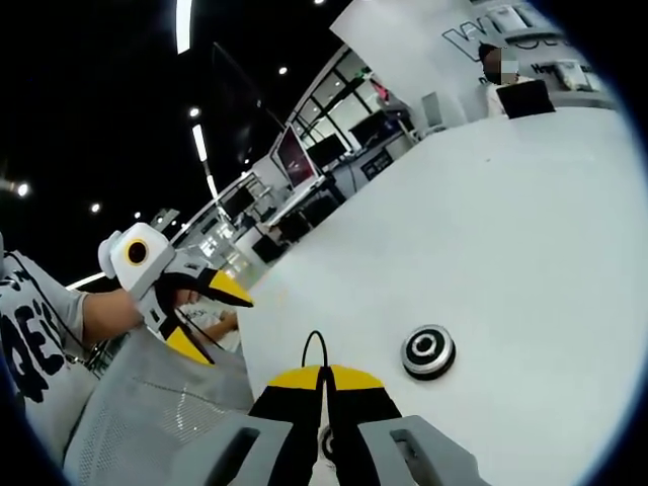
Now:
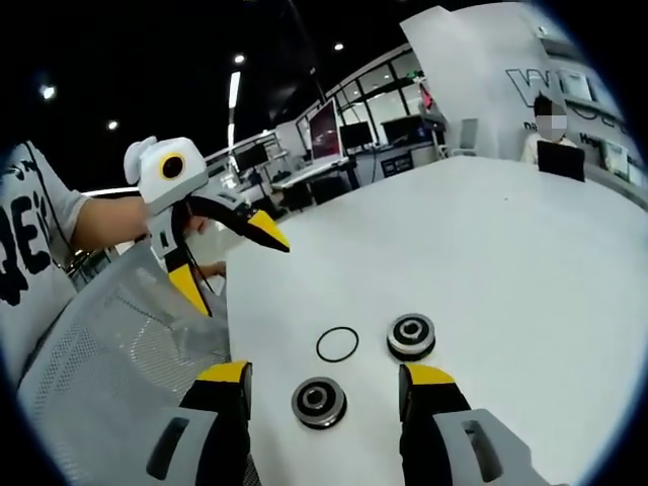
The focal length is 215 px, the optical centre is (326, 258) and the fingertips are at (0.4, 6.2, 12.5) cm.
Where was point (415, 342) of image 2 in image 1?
[432, 359]
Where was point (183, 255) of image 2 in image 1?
[175, 323]
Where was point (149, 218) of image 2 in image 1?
[136, 302]
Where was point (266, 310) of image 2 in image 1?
[281, 356]
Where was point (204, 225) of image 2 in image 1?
[192, 294]
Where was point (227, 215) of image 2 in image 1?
[194, 283]
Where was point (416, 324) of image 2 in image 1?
[429, 338]
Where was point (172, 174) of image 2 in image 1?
[139, 259]
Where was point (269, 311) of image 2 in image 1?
[284, 356]
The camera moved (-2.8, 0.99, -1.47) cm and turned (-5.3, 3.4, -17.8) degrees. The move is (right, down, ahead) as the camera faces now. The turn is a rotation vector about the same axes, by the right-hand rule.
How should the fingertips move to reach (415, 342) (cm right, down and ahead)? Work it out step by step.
Same point in image 1: (432, 359)
Lens distortion: significant, but it mostly cancels in the depth
With the camera's turn undone = (432, 359) rotated by (5.3, -3.4, 17.8) degrees = (382, 358)
Shift in x = 382 - 415 = -33 px
Pixels from centre = 382 - 326 = 56 px
Depth = (focal length * move right - pixels from centre * move ahead) / shift = (215 * (-2.8) - 56 * (-1.47)) / (-33) = (-602 - (-82.32)) / (-33) = -519.68 / (-33) = 15.7 cm
Right of the camera ~ 7.5 cm
Down from the camera ~ 7.1 cm
From the fingertips = (right, down, depth) - fingertips = (7.5, 7.1, 15.7) - (0.4, 6.2, 12.5) = (7.1, 0.9, 3.2) cm
Between the fingers? no
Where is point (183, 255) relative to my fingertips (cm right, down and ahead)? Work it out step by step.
Same point in image 1: (175, 323)
Lens distortion: too large to triangulate
Estimated depth ~ 15.5 cm
Right of the camera ~ -12.2 cm
Down from the camera ~ -0.2 cm
From the fingertips = (right, down, depth) - fingertips = (-12.2, -0.2, 15.5) - (0.4, 6.2, 12.5) = (-12.6, -6.4, 3.0) cm
Between the fingers? no
